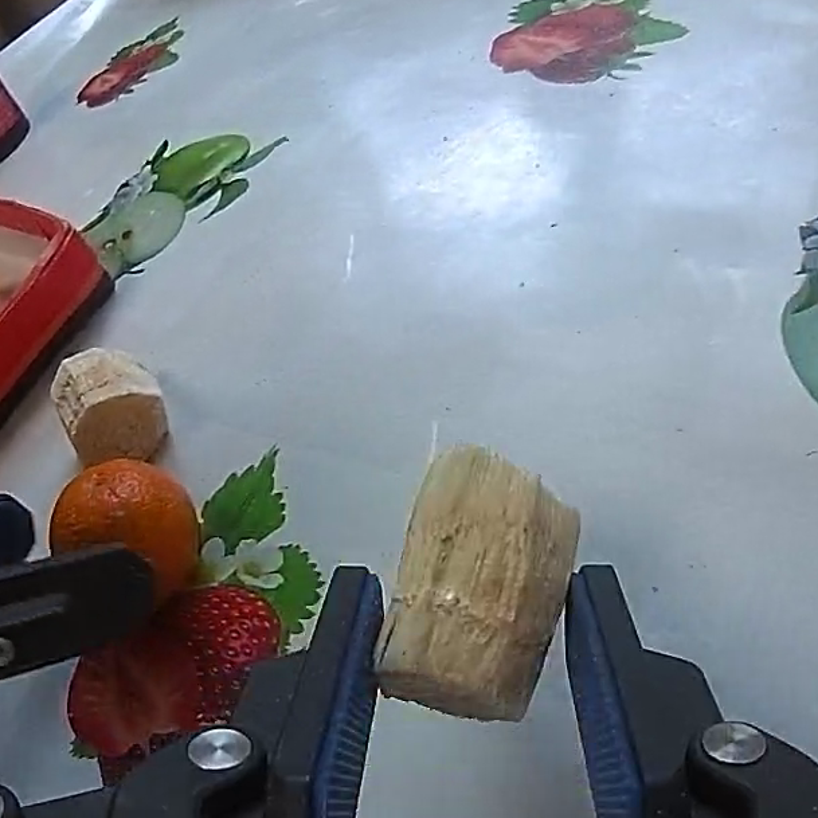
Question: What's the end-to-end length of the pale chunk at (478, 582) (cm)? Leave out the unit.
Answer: 3.6

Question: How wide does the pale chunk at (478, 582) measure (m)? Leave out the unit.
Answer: 0.023

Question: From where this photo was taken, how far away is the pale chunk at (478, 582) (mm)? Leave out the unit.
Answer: 107

